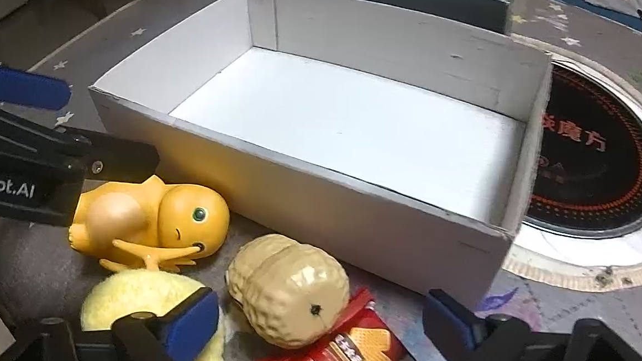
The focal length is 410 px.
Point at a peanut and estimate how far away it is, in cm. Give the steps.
Position in the image: (290, 291)
Edges: (245, 316), (332, 256)
Apparent span = √((332 − 245)² + (316 − 256)²) = 106 px
Real span ≈ 4.3 cm
Depth = focal length × real span ÷ apparent span = 410 × 4.3 ÷ 106 = 16.6 cm
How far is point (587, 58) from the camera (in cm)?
36.1
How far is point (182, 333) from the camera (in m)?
0.103
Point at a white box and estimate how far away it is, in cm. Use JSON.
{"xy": [409, 211], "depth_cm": 15.8}
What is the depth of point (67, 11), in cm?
255.3
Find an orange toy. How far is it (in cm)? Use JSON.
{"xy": [154, 222], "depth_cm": 20.2}
